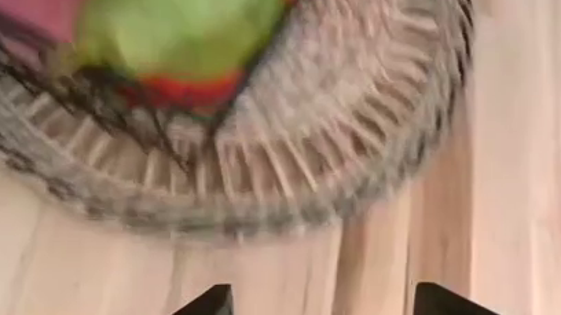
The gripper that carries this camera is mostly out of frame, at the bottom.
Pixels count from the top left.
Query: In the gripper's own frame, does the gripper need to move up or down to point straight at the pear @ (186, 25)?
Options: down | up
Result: up
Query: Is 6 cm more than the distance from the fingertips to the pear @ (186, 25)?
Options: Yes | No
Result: No
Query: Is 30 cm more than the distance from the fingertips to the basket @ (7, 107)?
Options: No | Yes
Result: Yes
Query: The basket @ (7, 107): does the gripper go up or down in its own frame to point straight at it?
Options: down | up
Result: up
